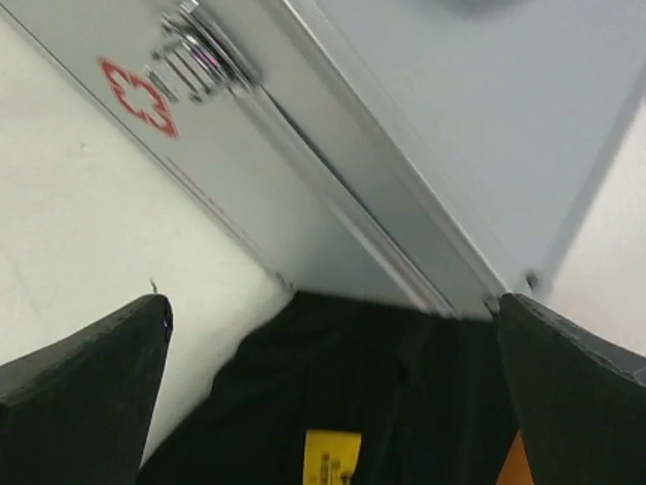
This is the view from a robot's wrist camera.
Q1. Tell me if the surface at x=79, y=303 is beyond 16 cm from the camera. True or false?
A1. True

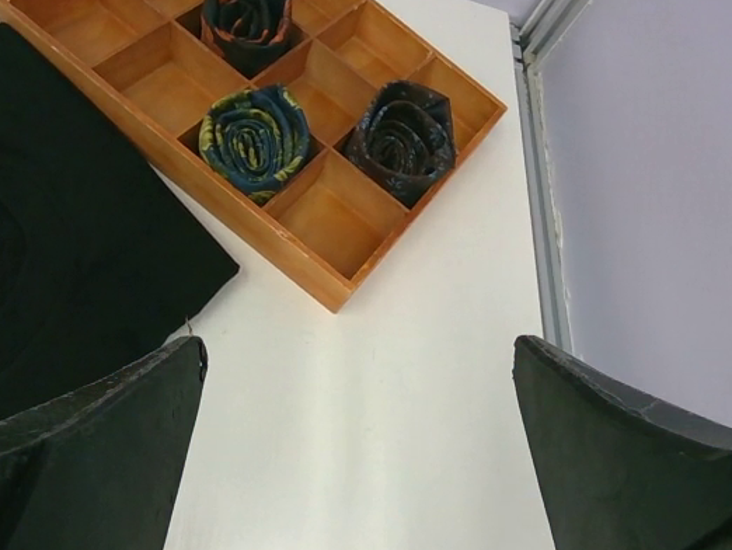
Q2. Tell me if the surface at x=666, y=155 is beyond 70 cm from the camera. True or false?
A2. False

